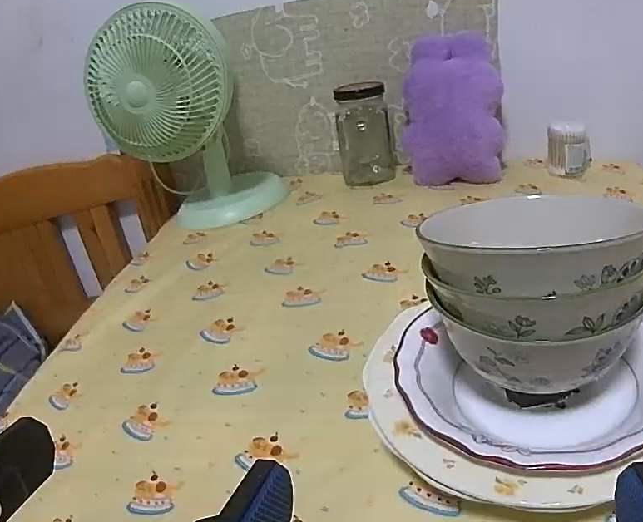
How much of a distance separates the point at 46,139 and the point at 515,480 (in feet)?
3.299

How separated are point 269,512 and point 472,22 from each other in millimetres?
735

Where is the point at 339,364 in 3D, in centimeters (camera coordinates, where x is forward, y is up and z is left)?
(38.3, -7.8, -1.3)

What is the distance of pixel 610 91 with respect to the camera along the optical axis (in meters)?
0.664

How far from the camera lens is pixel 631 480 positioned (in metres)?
0.086

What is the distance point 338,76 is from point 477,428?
62.5cm

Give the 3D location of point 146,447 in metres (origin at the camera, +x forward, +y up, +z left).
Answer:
(0.345, -0.129, 0.134)

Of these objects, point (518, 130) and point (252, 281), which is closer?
point (252, 281)

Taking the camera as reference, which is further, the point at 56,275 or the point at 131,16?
the point at 56,275

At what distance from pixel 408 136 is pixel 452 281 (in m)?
0.483

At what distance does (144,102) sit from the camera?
0.588 metres

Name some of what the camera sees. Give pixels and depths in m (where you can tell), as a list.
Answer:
- yellow cake-print cloth (322, 297): 0.478 m
- larger cream plate (521, 486): 0.205 m
- glass jar (363, 133)
- green fan (160, 96): 0.583 m
- small white container (568, 149): 0.629 m
- purple plush toy (457, 112): 0.637 m

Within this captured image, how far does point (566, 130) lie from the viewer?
623 mm

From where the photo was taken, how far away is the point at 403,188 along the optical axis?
691mm

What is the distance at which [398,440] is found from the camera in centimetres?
25.1

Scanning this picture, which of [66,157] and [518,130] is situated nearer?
[518,130]

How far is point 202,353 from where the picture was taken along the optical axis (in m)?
0.435

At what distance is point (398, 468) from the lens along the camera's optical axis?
11.09 inches
